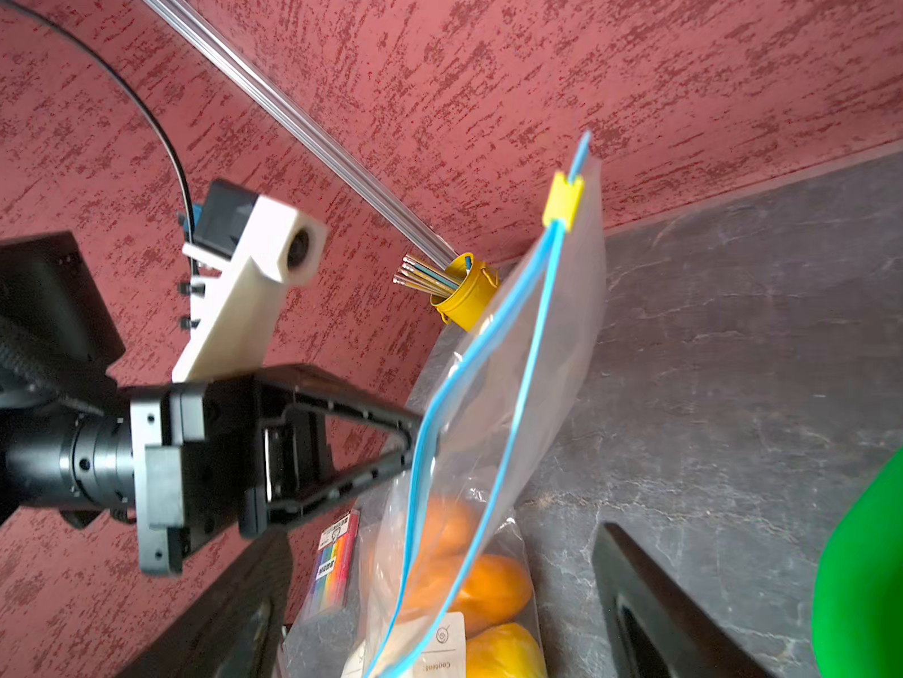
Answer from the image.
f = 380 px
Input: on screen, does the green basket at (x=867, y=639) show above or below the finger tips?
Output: below
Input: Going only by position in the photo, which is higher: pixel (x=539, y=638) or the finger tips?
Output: the finger tips
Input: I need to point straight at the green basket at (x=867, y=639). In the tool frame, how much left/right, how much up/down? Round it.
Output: right: 0.16m; down: 0.07m
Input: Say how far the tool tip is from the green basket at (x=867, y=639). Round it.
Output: 0.17m
